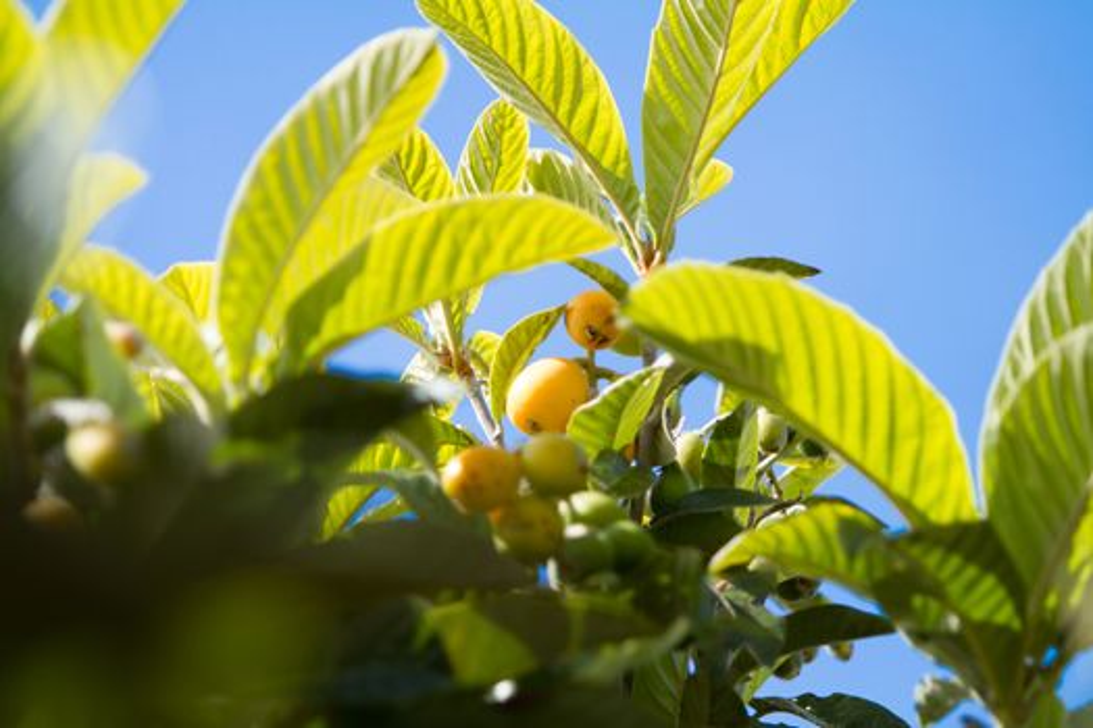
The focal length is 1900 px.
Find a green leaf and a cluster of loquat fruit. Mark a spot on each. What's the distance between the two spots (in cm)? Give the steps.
Green leaf: at (317, 177), depth ≈ 72.6 cm
Cluster of loquat fruit: at (552, 464), depth ≈ 78.5 cm
Gap across the image ≈ 14.5 cm
Depth gap = 78.5 - 72.6 = 5.9 cm
Straight-line distance = √(gap across the image² + depth gap²) = √(14.5² + 5.9²) = 15.7 cm
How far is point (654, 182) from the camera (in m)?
1.055
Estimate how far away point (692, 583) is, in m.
0.714
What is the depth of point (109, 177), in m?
0.730
